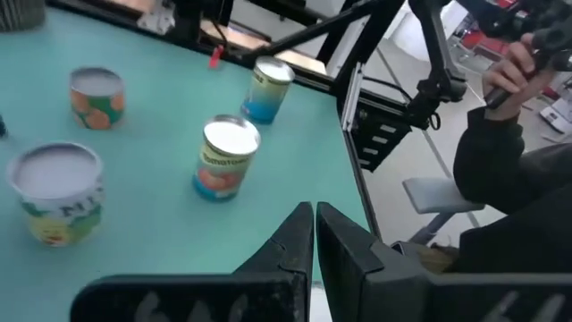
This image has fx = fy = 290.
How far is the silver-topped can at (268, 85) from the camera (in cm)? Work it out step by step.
Physical size ≈ 11.6 cm
Opposite edges: (257, 121), (278, 59)
Apparent size = √((278 − 257)² + (121 − 59)²) = 65 px
Distance from the camera = focal length × physical size ÷ apparent size = 290 × 11.6 ÷ 65 = 51.8 cm
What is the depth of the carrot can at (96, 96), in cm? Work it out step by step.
Physical size ≈ 8.2 cm
Opposite edges: (96, 67), (96, 129)
Apparent size = 129 − 67 = 62 px
Distance from the camera = focal length × physical size ÷ apparent size = 290 × 8.2 ÷ 62 = 38.4 cm
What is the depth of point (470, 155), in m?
0.566
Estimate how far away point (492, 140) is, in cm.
52.8
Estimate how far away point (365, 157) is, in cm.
85.9
